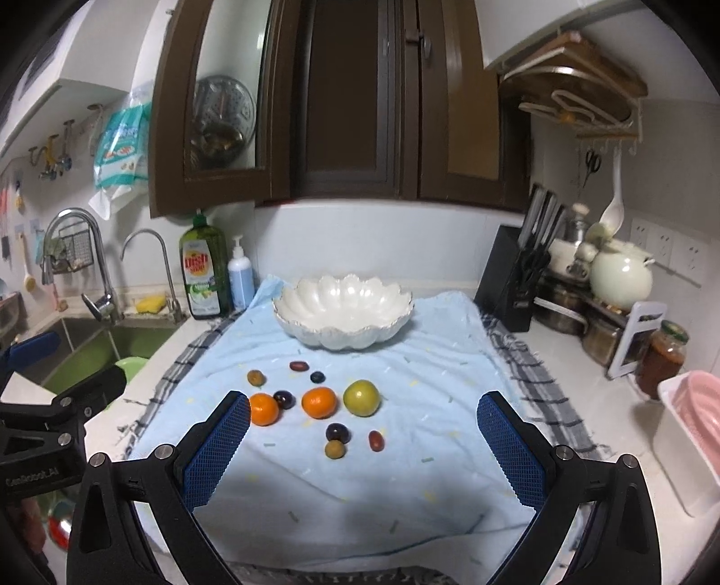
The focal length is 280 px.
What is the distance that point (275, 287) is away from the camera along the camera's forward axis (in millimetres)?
673

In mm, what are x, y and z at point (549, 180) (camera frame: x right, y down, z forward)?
(532, -371, 599)

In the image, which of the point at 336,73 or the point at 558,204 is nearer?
the point at 558,204

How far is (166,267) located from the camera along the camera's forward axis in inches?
21.99

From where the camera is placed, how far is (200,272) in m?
0.551

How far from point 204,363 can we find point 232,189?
0.346 metres

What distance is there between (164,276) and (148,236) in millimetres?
132

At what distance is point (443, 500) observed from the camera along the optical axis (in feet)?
0.756

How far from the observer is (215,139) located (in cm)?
46.9

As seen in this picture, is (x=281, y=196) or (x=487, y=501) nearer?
(x=487, y=501)

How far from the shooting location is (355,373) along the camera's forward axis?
439 mm

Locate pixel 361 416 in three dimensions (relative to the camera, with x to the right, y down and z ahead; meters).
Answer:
(-0.003, 0.140, 0.347)

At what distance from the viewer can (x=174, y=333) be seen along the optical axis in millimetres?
537

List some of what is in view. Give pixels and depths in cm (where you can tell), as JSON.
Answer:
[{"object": "green apple", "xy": [361, 396], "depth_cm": 34.2}, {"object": "light blue cloth", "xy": [360, 486], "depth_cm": 25.3}, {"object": "pink-lined tub", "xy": [693, 432]}, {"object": "knife block", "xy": [513, 279], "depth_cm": 53.4}, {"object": "white scalloped bowl", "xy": [343, 311], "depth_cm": 64.0}, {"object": "jar", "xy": [662, 356]}]

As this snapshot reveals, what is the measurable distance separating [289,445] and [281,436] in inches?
0.73

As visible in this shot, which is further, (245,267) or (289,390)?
(245,267)

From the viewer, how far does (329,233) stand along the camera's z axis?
65.3cm

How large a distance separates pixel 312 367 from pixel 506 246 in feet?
1.520
